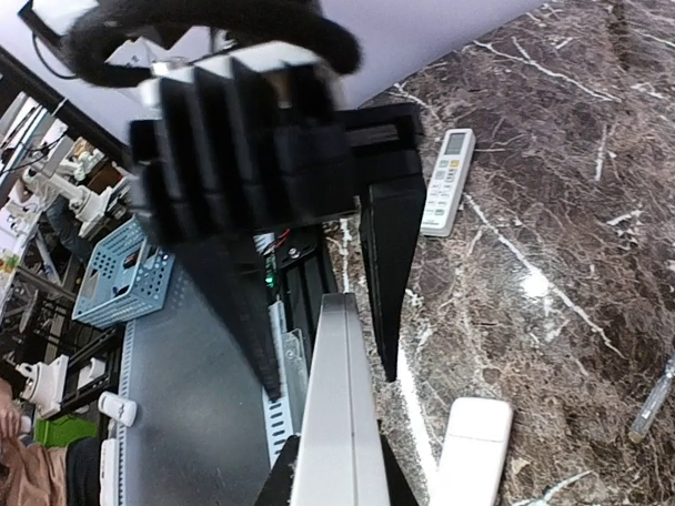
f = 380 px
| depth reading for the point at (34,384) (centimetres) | 67.9 |
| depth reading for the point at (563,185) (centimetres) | 35.1 |
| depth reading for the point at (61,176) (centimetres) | 101.1 |
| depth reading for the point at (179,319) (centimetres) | 60.4 |
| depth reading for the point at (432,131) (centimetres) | 49.9 |
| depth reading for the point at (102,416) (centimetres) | 61.5 |
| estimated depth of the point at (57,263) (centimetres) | 285.2 |
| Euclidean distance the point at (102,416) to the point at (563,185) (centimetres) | 85.7 |
